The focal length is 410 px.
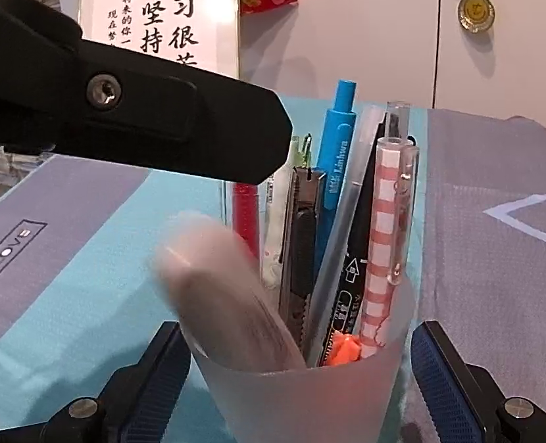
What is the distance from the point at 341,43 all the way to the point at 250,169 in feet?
2.032

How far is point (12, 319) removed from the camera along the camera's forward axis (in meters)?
0.237

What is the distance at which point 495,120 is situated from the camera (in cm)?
42.0

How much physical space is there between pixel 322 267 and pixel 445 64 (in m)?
0.562

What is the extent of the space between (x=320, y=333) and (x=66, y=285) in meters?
0.211

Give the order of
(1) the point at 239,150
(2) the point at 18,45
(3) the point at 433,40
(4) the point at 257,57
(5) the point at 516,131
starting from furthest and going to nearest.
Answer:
(4) the point at 257,57
(3) the point at 433,40
(5) the point at 516,131
(1) the point at 239,150
(2) the point at 18,45

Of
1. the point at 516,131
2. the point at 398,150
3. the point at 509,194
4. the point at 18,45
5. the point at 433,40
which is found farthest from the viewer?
the point at 433,40

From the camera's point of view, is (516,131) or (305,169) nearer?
(305,169)

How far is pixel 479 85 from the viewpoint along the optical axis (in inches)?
21.80

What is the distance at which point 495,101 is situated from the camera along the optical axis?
0.556m

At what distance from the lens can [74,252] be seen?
294 millimetres

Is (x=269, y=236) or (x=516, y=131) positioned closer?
(x=269, y=236)

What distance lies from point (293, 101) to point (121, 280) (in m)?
0.326

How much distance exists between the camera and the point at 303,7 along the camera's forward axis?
0.601 m

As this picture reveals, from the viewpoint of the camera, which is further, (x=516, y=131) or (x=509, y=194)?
(x=516, y=131)

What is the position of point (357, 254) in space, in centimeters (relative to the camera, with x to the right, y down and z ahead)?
(2.6, 1.0, 12.3)

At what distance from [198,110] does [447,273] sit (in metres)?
0.220

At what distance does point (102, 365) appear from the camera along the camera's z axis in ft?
0.678

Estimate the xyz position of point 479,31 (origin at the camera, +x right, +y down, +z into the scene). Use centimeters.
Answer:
(29.6, -27.8, 48.7)

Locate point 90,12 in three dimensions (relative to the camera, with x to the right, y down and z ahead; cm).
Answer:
(-21.3, -23.8, 38.7)

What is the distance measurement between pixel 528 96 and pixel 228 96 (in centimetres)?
63.5

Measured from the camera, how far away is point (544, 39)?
0.461m

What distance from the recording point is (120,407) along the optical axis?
0.077 metres
